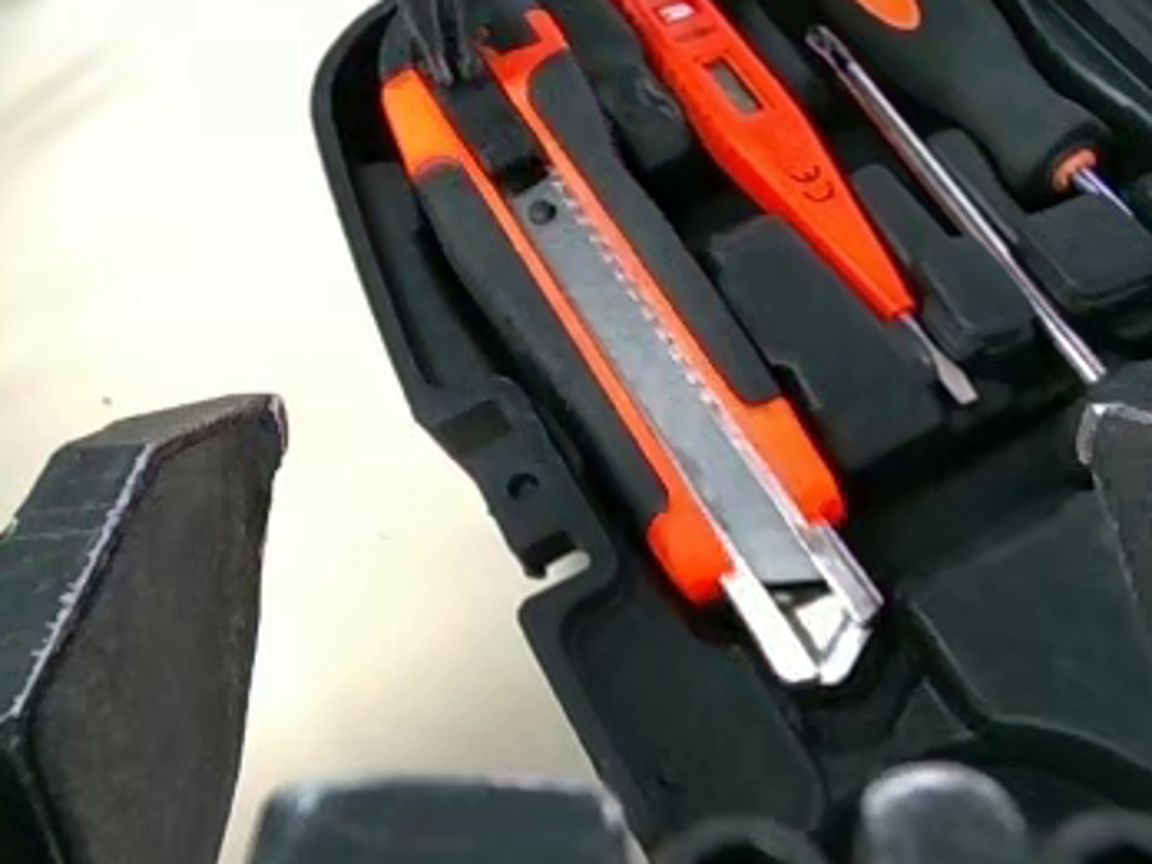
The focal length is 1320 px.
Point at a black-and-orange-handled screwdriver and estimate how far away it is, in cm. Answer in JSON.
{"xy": [766, 144], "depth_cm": 23.7}
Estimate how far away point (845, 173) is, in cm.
23.3
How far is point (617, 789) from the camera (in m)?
0.171
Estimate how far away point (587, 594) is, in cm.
18.7
